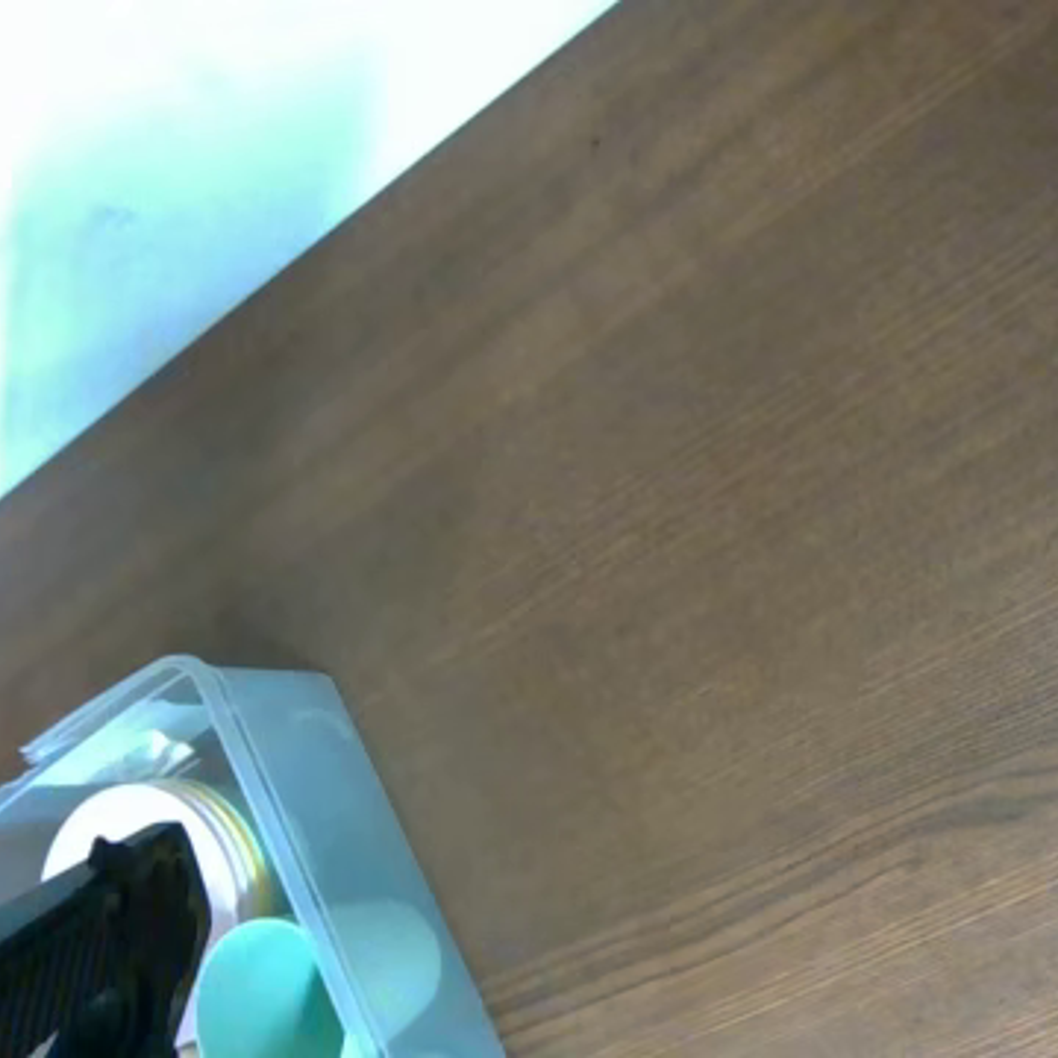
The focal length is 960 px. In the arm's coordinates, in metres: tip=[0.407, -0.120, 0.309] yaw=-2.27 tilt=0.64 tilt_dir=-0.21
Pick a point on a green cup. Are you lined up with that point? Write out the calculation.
Green cup: pixel (263, 1000)
Spot straight below the gripper: (920, 704)
Gap right in the image ≈ -0.268 m
Gap up in the image ≈ -0.127 m
Image right, in the arm's axes = (cos(yaw), sin(yaw)) = (cos(-2.27), sin(-2.27)) = (-0.644, -0.765)
Image up, in the arm's axes = (-sin(yaw), cos(yaw)) = (0.765, -0.644)
Move = gap right × image right + gap up × image up = -0.268 × (-0.644, -0.765) + (-0.127) × (0.765, -0.644) = (0.075, 0.287) m
New position = tip + move = (0.407, -0.120) + (0.075, 0.287) = (0.482, 0.167) m
Length of the move = √(0.075² + 0.287²) = 0.297 m
Lined up (within 0.02 m)? 0.297 ≥ 0.02, so no
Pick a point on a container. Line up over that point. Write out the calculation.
Container: pixel (236, 730)
Spot straight below the gripper: (920, 704)
Gap right in the image ≈ -0.269 m
Gap up in the image ≈ -0.012 m
Image right, in the arm's axes = (cos(yaw), sin(yaw)) = (cos(-2.27), sin(-2.27)) = (-0.644, -0.765)
Image up, in the arm's axes = (-sin(yaw), cos(yaw)) = (0.765, -0.644)
Move = gap right × image right + gap up × image up = -0.269 × (-0.644, -0.765) + (-0.012) × (0.765, -0.644) = (0.164, 0.214) m
New position = tip + move = (0.407, -0.120) + (0.164, 0.214) = (0.571, 0.094) m
Length of the move = √(0.164² + 0.214²) = 0.270 m
Lined up before the move (within 0.02 m)? 0.270 ≥ 0.02, so no
